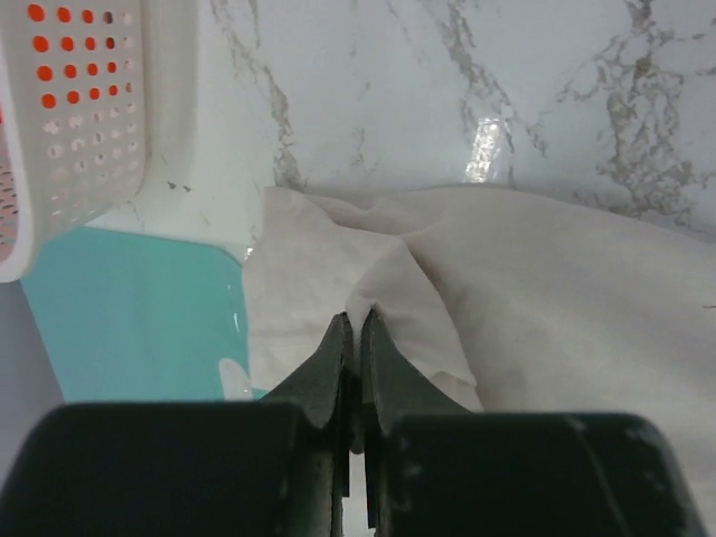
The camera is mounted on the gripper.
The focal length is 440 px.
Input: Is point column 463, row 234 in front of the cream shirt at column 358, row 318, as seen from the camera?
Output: no
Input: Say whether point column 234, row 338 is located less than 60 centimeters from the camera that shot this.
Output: yes
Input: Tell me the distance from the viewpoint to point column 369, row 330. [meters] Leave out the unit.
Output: 0.125
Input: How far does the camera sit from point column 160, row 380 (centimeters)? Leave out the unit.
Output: 36.8
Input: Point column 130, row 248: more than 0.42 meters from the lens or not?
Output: no
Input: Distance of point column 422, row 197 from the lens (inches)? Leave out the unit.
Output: 7.8
